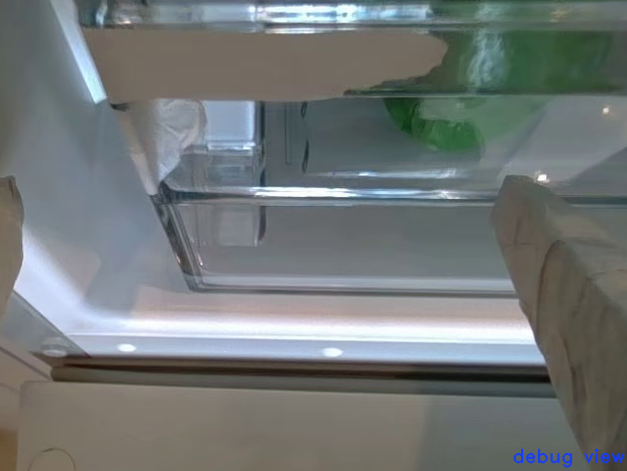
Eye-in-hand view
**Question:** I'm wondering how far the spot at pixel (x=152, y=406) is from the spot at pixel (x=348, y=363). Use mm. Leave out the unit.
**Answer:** 90

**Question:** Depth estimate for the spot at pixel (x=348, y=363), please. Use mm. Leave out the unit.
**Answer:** 292

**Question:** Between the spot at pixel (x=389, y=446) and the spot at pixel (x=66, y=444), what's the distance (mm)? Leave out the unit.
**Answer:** 140

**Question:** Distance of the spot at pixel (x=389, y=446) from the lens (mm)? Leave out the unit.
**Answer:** 285

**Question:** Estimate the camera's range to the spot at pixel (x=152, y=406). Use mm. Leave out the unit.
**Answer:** 278

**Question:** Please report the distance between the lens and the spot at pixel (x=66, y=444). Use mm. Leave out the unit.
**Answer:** 264

